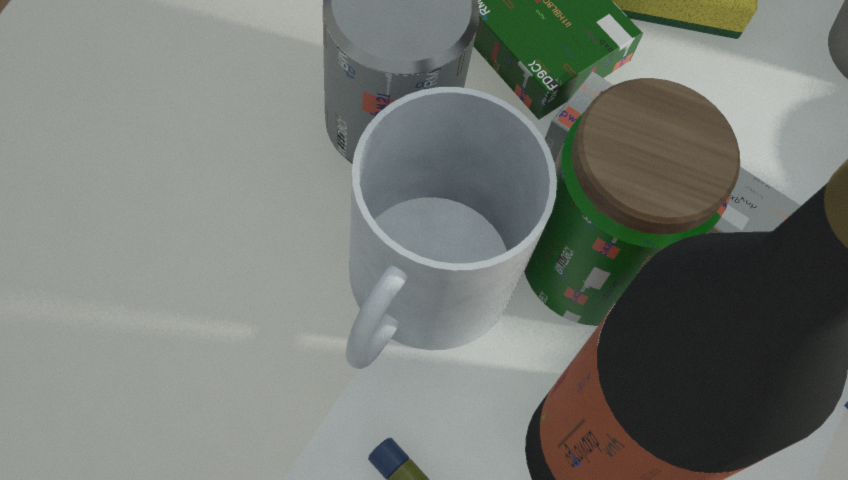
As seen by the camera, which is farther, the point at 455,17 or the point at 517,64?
the point at 517,64

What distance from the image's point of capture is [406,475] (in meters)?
0.471

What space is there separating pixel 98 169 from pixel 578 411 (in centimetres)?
30.0

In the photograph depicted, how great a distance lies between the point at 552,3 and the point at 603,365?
28.5 centimetres

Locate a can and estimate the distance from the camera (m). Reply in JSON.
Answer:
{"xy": [389, 57], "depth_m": 0.452}

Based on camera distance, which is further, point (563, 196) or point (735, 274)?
point (563, 196)

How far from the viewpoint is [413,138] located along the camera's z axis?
0.477m

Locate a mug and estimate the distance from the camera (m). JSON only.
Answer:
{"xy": [443, 208], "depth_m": 0.541}

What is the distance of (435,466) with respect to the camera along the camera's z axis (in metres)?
0.489

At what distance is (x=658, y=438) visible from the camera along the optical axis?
332mm

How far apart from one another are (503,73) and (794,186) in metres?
0.179

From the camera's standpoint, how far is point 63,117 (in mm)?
550

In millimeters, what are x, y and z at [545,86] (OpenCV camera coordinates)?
(67, -85, 548)

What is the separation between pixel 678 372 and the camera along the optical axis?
12.04 inches

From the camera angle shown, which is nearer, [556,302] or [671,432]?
[671,432]

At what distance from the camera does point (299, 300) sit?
1.700ft

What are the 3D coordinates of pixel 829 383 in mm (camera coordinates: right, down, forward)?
(122, 43, 300)

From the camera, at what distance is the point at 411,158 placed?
496mm

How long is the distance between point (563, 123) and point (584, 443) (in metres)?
0.199
